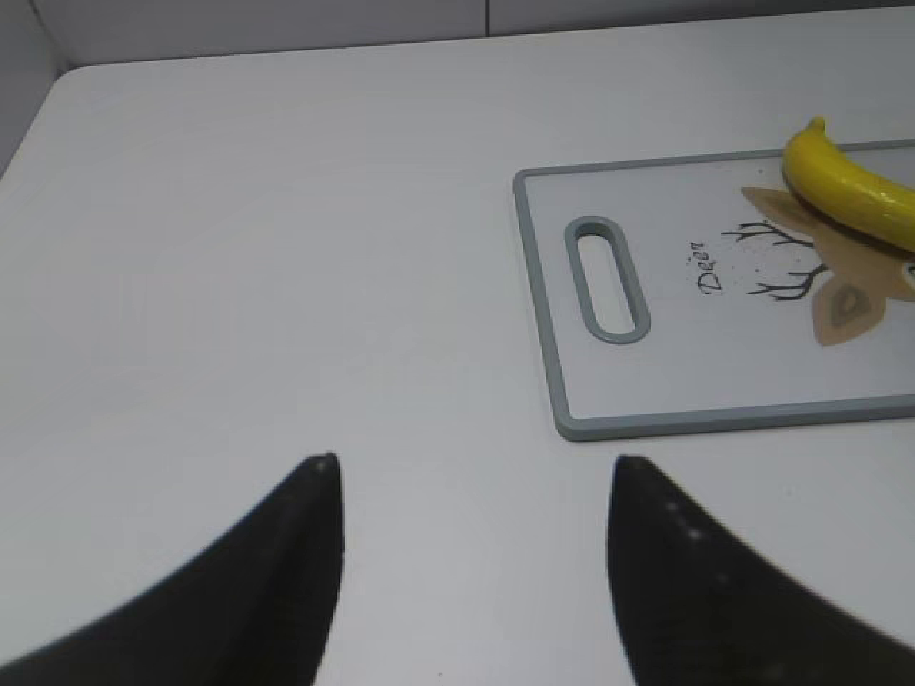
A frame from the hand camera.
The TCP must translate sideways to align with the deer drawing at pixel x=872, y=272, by 253 mm to the right.
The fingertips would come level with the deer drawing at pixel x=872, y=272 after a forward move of 325 mm.
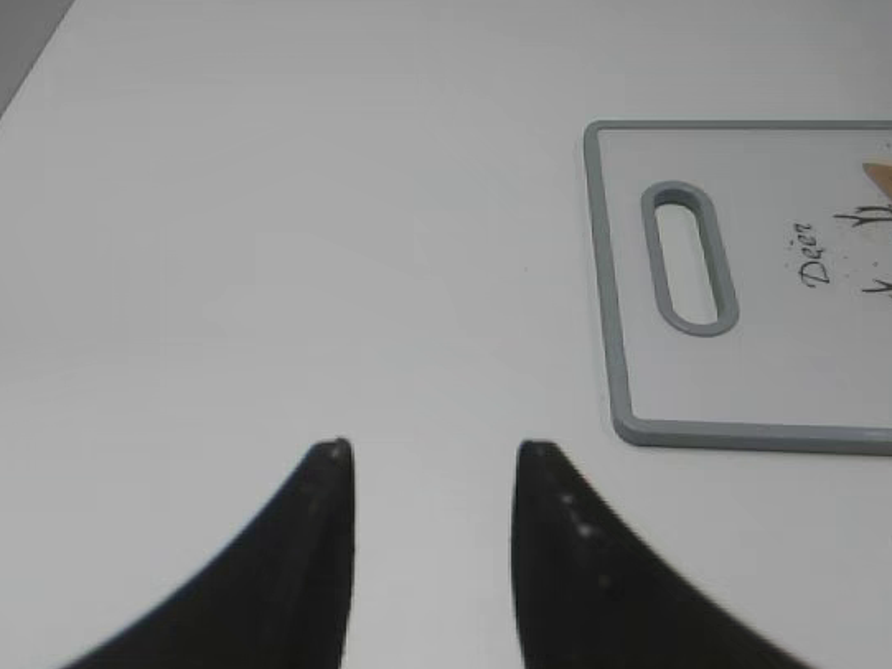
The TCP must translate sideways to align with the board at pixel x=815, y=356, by 187 mm to the right.
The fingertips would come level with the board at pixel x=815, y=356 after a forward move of 255 mm.
